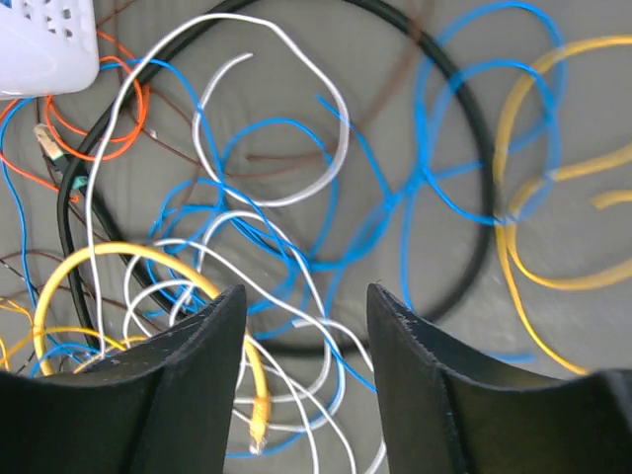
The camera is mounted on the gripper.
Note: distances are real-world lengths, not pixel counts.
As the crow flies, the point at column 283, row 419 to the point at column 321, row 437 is 3 centimetres.
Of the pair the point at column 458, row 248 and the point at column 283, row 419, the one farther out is the point at column 283, row 419.
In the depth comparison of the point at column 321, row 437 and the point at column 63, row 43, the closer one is the point at column 63, row 43.
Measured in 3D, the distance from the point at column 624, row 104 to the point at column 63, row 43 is 27 centimetres.
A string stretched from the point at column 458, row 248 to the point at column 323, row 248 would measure 7 centimetres.
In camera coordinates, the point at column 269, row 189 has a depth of 22 centimetres.
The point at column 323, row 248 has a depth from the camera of 22 centimetres.
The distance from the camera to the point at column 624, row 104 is 18 centimetres.
